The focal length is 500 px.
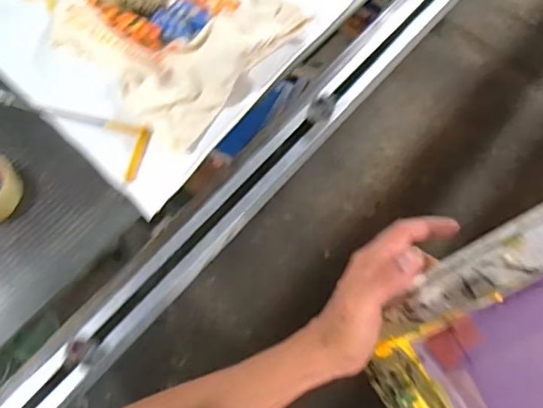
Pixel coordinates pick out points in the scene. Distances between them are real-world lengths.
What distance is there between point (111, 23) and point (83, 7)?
2.21 inches

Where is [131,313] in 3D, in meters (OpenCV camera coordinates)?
(-0.192, 0.146, 0.659)

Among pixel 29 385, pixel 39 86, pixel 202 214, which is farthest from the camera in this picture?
pixel 39 86

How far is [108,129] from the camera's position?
0.802 metres

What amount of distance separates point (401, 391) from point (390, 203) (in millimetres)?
1246

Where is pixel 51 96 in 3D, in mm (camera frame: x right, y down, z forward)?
(-387, -187, 806)

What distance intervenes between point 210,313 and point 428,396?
1.009m

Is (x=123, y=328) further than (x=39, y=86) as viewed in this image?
No

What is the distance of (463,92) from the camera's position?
5.815ft

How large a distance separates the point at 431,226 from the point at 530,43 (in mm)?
1703

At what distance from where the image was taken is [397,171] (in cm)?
168.6

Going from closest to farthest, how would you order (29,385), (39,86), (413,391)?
1. (413,391)
2. (29,385)
3. (39,86)

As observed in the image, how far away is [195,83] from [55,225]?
0.322 meters

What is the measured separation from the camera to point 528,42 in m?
1.886

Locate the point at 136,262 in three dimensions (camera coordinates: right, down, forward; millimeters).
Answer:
(-199, 84, 708)

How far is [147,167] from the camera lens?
30.51 inches

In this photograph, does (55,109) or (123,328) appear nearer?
(123,328)

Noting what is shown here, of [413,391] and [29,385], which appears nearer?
[413,391]

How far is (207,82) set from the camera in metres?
0.813

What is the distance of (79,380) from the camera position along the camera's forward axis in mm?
619

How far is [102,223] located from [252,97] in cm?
32.5

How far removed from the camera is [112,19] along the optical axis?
78.6 cm

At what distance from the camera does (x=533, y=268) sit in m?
0.412
